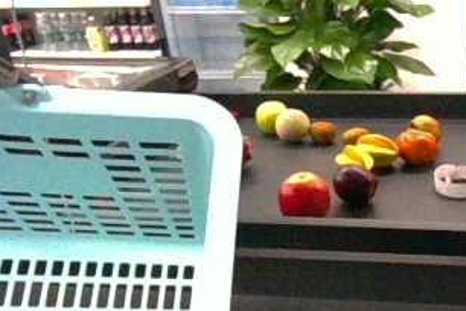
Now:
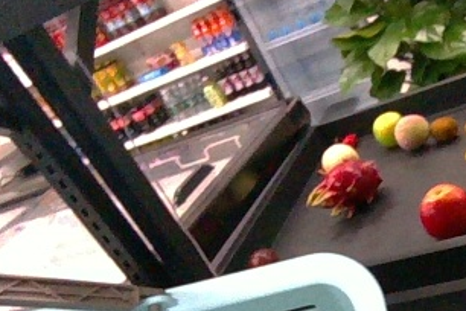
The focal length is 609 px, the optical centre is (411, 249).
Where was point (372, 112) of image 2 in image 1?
[259, 97]
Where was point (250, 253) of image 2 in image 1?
hidden
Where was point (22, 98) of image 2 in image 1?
out of view
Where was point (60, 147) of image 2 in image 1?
out of view
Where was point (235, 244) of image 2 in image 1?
hidden
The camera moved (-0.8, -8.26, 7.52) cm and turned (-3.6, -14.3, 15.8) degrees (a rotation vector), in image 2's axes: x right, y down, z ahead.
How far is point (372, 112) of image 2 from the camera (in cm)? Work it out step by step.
Same point in image 1: (259, 97)
Lens distortion: small
Corrected for the turn = (259, 97) rotated by (3.6, 14.3, -15.8) degrees = (371, 88)
Shift in y = 88 − 112 = -24 px
Pixels from centre = 88 − 249 = -161 px
Depth = (focal length × move down − pixels from centre × move ahead) ÷ shift = (609 × (-8.26) − (-161) × 7.52) ÷ (-24) = (-5030.34 − (-1210.72)) ÷ (-24) = -3819.62 ÷ (-24) = 159.2 cm
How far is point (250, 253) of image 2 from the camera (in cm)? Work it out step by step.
Same point in image 1: hidden, so can't triangulate
Depth ≈ 122.6 cm
